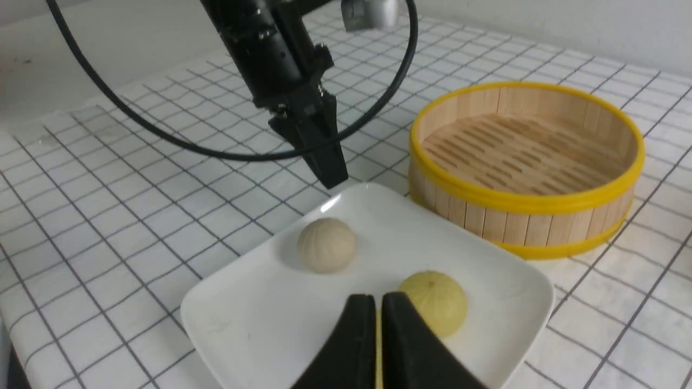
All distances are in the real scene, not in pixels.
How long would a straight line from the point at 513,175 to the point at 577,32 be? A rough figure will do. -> 40 centimetres
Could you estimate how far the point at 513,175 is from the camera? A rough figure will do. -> 49 centimetres
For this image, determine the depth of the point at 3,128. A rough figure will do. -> 76 centimetres
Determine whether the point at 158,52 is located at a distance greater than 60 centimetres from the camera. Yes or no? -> Yes
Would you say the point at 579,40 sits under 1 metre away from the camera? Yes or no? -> Yes
